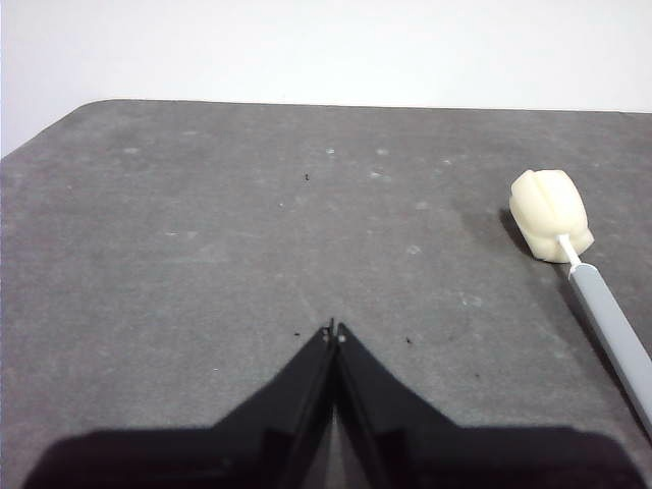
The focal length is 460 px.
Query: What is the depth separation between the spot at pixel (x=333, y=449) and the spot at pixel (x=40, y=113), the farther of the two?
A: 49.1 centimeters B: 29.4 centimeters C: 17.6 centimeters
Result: A
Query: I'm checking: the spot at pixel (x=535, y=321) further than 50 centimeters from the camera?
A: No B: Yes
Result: A
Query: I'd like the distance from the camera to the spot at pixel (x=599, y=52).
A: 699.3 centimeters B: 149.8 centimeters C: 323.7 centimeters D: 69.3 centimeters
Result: D
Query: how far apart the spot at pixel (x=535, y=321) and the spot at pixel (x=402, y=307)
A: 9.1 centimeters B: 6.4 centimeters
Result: A
